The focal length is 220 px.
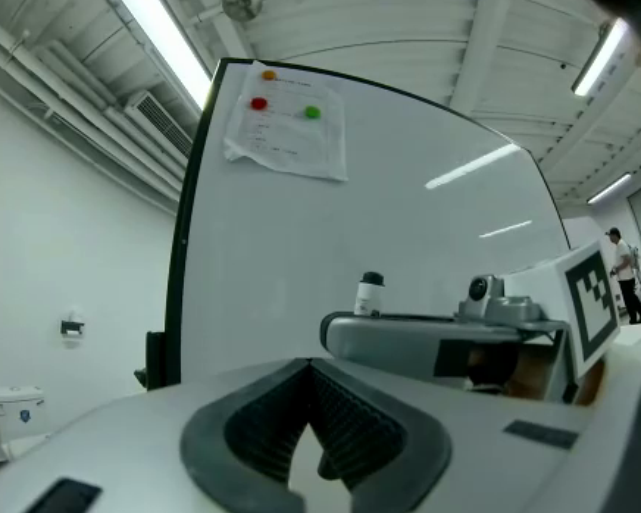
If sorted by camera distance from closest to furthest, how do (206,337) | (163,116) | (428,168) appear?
1. (206,337)
2. (428,168)
3. (163,116)

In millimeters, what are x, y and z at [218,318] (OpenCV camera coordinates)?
(-123, 75, 247)

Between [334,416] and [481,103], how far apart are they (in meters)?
2.703

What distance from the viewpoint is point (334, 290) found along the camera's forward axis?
11.77 inches

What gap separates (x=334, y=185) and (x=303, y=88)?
0.844 ft

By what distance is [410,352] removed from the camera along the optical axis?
10.4 centimetres

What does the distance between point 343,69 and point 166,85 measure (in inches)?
52.66

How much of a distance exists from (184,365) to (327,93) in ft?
1.818

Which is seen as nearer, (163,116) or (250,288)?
(250,288)

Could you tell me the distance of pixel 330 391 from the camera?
90 mm

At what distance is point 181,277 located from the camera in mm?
244

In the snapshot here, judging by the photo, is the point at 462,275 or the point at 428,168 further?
the point at 428,168

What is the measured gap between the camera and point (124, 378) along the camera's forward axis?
1.427 meters

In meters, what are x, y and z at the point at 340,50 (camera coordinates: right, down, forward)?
(0.160, -1.479, 1.251)

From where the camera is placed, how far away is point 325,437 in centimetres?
8.9

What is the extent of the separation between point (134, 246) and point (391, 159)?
2.453 metres

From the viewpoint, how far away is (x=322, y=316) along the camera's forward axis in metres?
0.284

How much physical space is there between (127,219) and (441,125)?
2.554 meters

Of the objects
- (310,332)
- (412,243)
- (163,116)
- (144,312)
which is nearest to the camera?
(310,332)

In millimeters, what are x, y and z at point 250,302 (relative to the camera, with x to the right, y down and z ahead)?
(-86, 57, 264)

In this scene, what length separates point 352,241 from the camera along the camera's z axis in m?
0.328

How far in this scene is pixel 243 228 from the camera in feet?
0.939

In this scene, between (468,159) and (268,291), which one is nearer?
(268,291)
